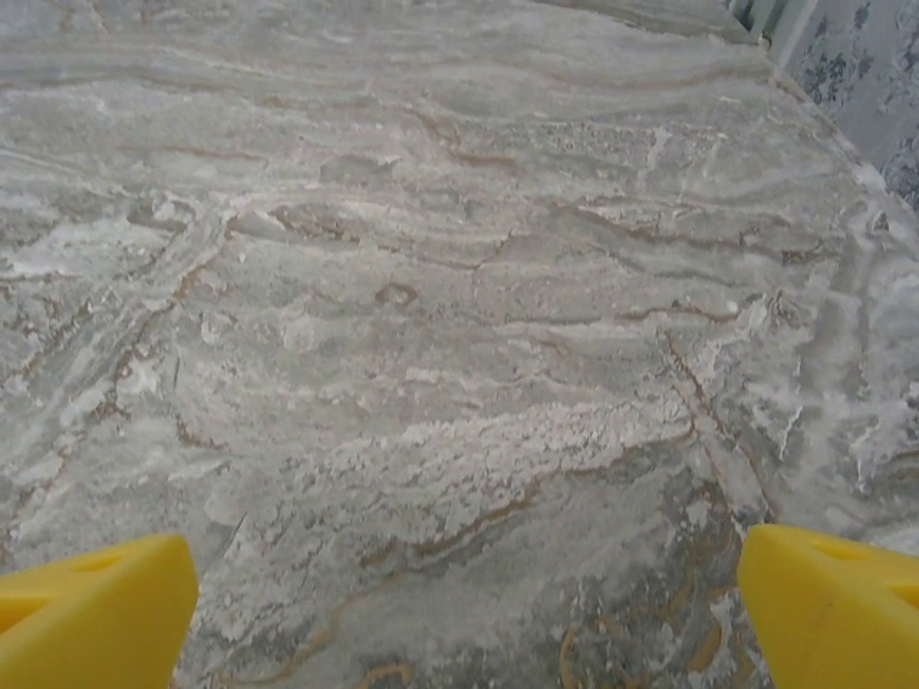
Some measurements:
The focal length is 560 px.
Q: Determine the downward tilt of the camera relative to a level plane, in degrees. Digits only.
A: 52
